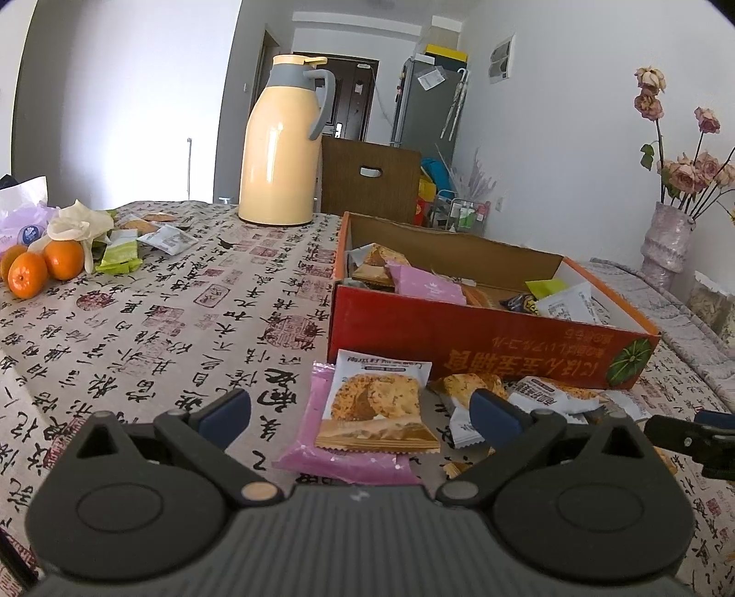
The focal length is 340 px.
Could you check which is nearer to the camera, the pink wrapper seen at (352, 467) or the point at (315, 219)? the pink wrapper seen at (352, 467)
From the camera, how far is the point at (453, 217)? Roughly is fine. 208 cm
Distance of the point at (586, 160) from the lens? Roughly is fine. 108 cm
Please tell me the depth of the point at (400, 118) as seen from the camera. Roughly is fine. 277 cm
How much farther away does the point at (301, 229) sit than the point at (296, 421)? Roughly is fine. 37 cm
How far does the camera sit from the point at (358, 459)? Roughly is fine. 16 cm
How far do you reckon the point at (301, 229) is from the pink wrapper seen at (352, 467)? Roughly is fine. 48 cm
